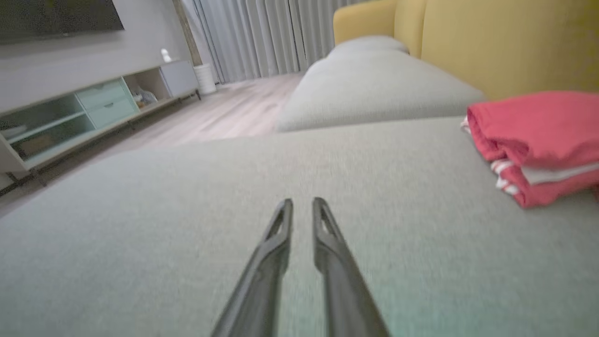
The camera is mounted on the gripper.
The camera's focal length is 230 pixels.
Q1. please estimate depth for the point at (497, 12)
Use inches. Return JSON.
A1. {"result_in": 21.0}

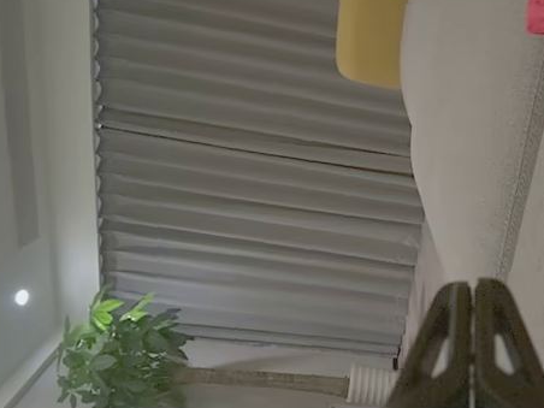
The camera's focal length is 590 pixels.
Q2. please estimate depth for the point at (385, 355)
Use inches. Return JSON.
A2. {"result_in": 165.7}

